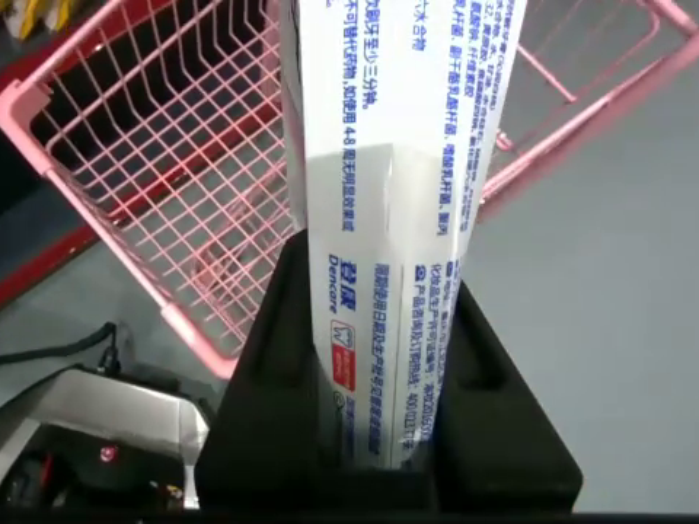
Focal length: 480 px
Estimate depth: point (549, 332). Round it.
Approximately 47 inches
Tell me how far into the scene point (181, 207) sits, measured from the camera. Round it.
Approximately 43 inches
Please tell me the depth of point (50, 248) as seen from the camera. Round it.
Approximately 39 inches
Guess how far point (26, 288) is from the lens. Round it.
Approximately 41 inches
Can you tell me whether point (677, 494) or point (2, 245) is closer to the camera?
Point (2, 245)
